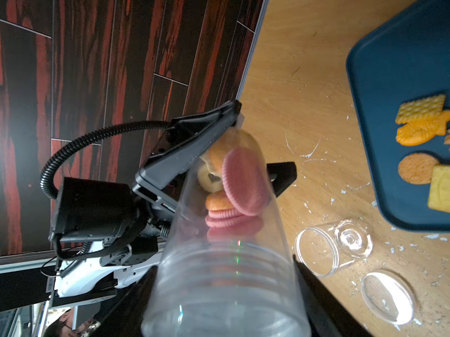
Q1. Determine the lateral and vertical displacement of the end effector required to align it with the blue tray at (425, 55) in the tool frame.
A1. 28.9 centimeters to the right, 10.1 centimeters up

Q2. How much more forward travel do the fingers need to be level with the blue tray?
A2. around 25.0 centimeters

